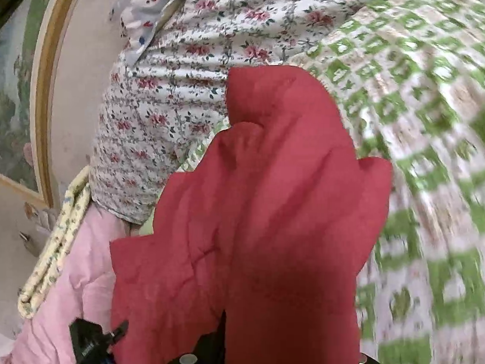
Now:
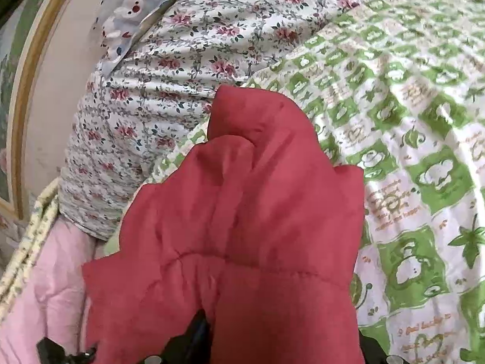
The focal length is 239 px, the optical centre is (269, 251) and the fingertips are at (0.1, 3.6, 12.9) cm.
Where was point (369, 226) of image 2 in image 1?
[420, 239]
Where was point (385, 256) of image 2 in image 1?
[433, 273]
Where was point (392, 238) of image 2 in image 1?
[441, 256]
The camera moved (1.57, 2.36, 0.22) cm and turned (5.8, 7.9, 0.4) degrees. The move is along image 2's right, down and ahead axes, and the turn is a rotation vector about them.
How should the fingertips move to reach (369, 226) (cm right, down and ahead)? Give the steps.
Match in image 1: (420, 239)
Lens distortion: large, but it has little effect on this depth
With the camera's turn undone = (420, 239) rotated by (-5.8, -7.9, -0.4) degrees = (377, 262)
Parallax in y = 262 - 226 = 36 px
Pixels from centre = 262 - 251 = 11 px
Depth = (focal length * move down - pixels from centre * move ahead) / parallax = (239 * 2.36 - 11 * 0.22) / 36 = (564.04 - 2.42) / 36 = 561.62 / 36 = 15.6 cm
Right of the camera: about 6.9 cm
Down from the camera: about -1.8 cm
From the fingertips = (right, down, depth) - fingertips = (6.9, -1.8, 15.6) - (0.1, 3.6, 12.9) = (6.8, -5.4, 2.7) cm
If I closed now, would that point be between the fingertips? no
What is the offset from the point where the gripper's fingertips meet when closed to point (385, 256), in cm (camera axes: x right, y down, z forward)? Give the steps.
Match in image 1: (433, 273)
Lens distortion: too large to triangulate
Estimated depth: about 13.5 cm
Right of the camera: about 7.1 cm
Down from the camera: about 0.3 cm
From the fingertips = (right, down, depth) - fingertips = (7.1, 0.3, 13.5) - (0.1, 3.6, 12.9) = (7.0, -3.3, 0.6) cm
If I closed now, would that point be between the fingertips? no
